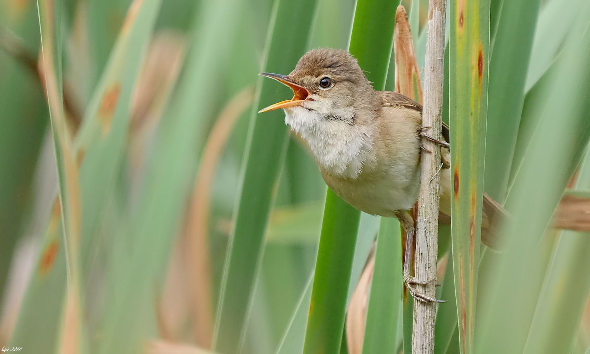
What distance is the singing bird located at (x=364, y=140) from the camera at in cm? Digits only.
23.9
Give me the width of the singing bird located at (x=364, y=140), please. I need it in cm. Digits only.
4.0
